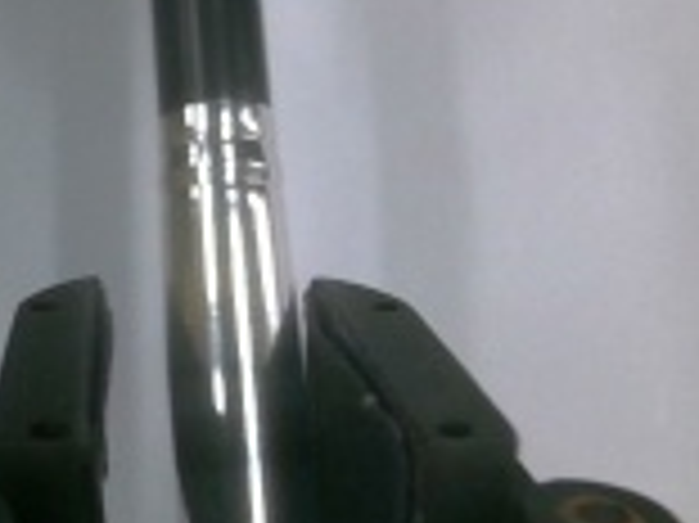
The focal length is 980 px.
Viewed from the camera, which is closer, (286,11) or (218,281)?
(218,281)

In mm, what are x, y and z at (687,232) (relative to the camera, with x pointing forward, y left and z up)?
(176, -53, 4)

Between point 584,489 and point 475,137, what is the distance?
0.104m

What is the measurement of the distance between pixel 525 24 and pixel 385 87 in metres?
0.026

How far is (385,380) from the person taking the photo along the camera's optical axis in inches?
3.24

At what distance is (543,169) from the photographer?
17.4 cm

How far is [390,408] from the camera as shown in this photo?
0.260ft

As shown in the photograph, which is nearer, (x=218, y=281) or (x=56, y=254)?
(x=218, y=281)

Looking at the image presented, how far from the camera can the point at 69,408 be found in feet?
0.251

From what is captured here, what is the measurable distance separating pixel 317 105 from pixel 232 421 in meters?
0.093

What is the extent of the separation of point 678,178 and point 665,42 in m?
0.023

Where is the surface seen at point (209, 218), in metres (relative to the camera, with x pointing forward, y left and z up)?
(0.087, 0.012, 0.004)

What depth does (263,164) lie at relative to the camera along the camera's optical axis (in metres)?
0.089

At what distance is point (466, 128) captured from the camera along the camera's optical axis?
0.567 ft

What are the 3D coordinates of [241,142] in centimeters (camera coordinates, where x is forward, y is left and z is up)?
(8.8, 1.0, 1.1)

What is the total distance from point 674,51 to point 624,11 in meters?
0.011

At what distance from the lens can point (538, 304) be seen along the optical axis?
17.0 centimetres

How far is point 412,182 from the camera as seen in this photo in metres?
0.170

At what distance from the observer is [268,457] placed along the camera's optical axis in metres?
0.086

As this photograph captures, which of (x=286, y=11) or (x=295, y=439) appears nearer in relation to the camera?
(x=295, y=439)
